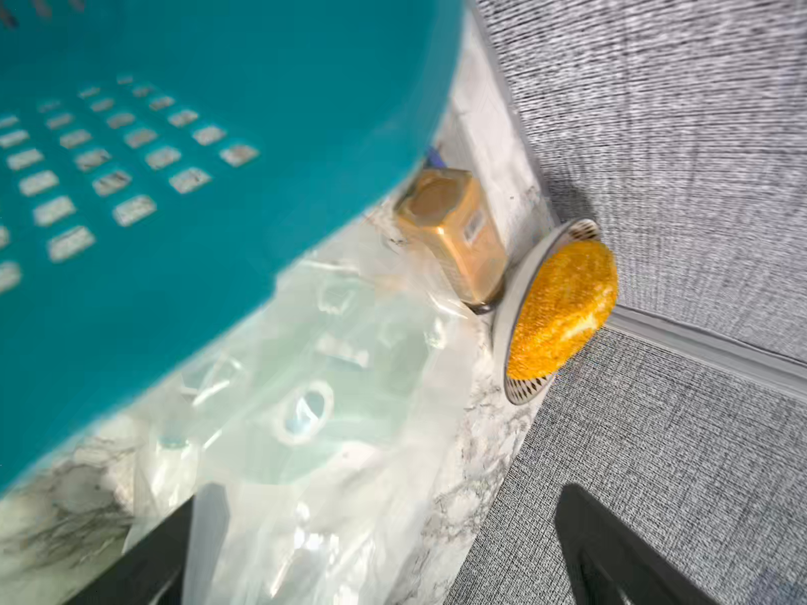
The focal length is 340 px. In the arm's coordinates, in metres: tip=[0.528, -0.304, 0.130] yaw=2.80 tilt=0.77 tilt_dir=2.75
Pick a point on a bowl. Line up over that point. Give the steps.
Bowl: pixel (527, 390)
Spot straight below the gripper: (225, 333)
Offset right in the picture ≈ 0.301 m
Offset up in the picture ≈ -0.190 m
Picture right, in the arm's axes = (cos(yaw), sin(yaw)) = (cos(2.80), sin(2.80)) = (-0.942, 0.335)
Picture up, in the arm's axes = (-sin(yaw), cos(yaw)) = (-0.335, -0.942)
Move = offset right × picture right + offset up × picture up = 0.301 × (-0.942, 0.335) + (-0.190) × (-0.335, -0.942) = (-0.220, 0.280) m
Target = tip + move = (0.528, -0.304) + (-0.220, 0.280) = (0.308, -0.024) m
Distance to move = √((-0.220)² + 0.280²) = 0.356 m
Lined up before the move (within 0.02 m)? 0.356 ≥ 0.02, so no
